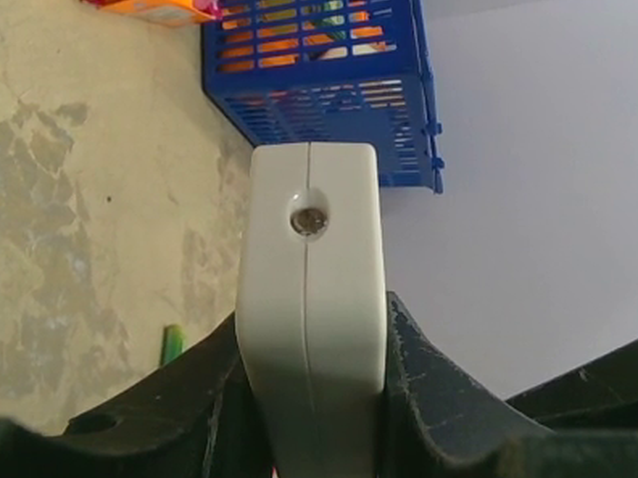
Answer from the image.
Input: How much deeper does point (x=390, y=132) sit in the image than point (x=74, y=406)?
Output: Roughly 31.6 cm.
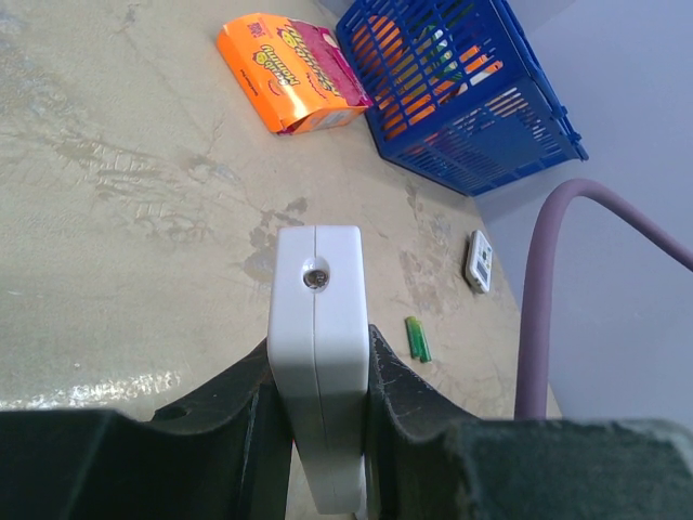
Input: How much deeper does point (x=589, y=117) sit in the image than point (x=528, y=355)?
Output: Roughly 64.4 cm.
